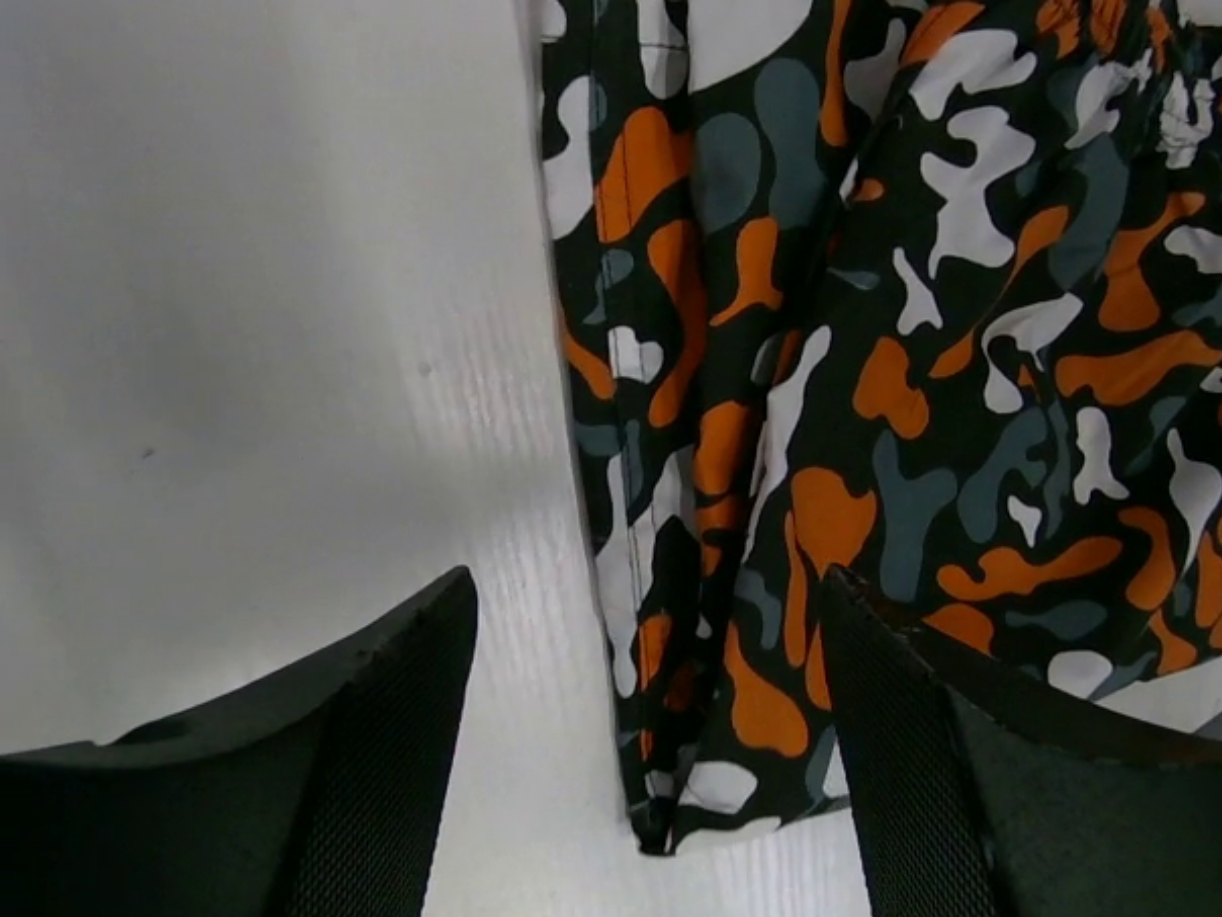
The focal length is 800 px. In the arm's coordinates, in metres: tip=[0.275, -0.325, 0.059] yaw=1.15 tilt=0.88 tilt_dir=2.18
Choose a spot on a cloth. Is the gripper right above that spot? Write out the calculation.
Cloth: at (1022, 345)
Going straight down, the gripper lands at: (513, 539)
Offset right in the picture ≈ 0.164 m
Offset up in the picture ≈ 0.048 m
Picture right, in the arm's axes = (cos(yaw), sin(yaw)) = (cos(1.15), sin(1.15)) = (0.408, 0.913)
Picture up, in the arm's axes = (-sin(yaw), cos(yaw)) = (-0.913, 0.408)
Move = offset right × picture right + offset up × picture up = 0.164 × (0.408, 0.913) + 0.048 × (-0.913, 0.408) = (0.023, 0.169) m
New position = tip + move = (0.275, -0.325) + (0.023, 0.169) = (0.298, -0.156) m
Length of the move = √(0.023² + 0.169²) = 0.171 m
Lined up (within 0.02 m)? 0.171 ≥ 0.02, so no
